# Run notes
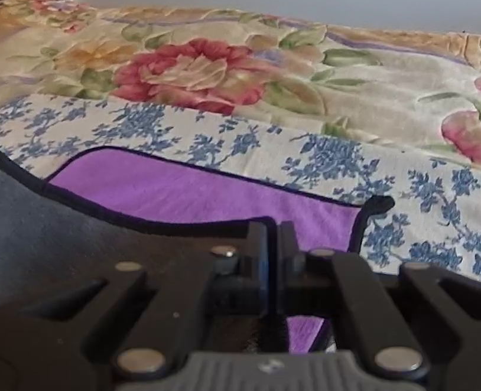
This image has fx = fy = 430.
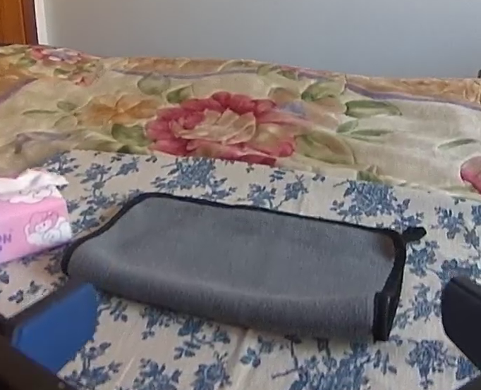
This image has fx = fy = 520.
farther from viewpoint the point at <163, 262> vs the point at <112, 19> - the point at <112, 19>
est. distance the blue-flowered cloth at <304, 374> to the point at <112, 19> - 67.4 inches
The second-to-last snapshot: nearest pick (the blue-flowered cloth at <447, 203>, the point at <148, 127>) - the blue-flowered cloth at <447, 203>
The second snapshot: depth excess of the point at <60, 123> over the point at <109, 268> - 15.1 inches
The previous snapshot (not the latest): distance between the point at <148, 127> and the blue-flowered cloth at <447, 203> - 11.8 inches
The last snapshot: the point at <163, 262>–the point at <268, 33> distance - 52.5 inches
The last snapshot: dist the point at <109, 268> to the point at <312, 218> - 8.1 inches
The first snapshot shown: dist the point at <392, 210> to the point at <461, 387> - 11.7 inches
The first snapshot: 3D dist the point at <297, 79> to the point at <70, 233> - 18.3 inches
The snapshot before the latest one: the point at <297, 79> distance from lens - 23.0 inches
